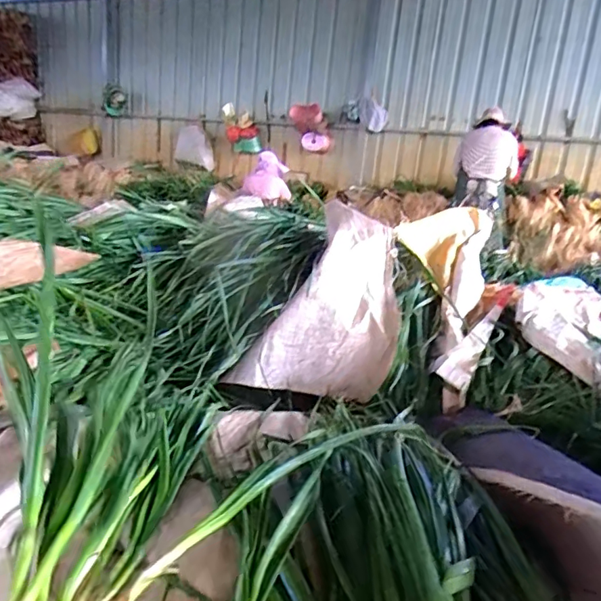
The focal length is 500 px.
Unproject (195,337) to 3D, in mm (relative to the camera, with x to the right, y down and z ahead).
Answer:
(-224, 79, 1055)

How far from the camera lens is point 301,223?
1310 mm

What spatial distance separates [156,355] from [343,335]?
38.4 centimetres

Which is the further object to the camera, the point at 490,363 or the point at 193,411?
the point at 490,363

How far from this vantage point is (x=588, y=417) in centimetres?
86.7

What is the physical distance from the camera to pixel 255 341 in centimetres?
98.4

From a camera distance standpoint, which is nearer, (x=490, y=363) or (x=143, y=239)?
(x=490, y=363)

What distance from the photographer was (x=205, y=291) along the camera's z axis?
41.25 inches

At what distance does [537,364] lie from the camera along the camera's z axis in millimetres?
954

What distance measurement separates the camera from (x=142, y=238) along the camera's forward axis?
1.238m

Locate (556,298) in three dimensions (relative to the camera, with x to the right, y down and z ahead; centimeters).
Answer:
(59.6, -0.6, 115.3)

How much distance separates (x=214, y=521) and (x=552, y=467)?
0.379 metres

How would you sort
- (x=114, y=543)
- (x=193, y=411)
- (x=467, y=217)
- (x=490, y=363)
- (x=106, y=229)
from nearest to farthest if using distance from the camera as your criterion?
(x=114, y=543), (x=193, y=411), (x=490, y=363), (x=106, y=229), (x=467, y=217)

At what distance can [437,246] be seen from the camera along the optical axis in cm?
122.9

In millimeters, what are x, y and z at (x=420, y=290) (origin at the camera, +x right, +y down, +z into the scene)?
(272, -22, 1122)

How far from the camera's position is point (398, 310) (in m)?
1.063

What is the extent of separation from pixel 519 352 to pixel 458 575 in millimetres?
622

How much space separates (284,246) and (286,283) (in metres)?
0.119

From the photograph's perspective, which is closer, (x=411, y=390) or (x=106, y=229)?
(x=411, y=390)

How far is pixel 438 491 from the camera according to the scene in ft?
1.879

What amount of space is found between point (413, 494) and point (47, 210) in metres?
0.897

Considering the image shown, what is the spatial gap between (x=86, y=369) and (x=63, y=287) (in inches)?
9.39

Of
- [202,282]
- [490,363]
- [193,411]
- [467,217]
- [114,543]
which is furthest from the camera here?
[467,217]
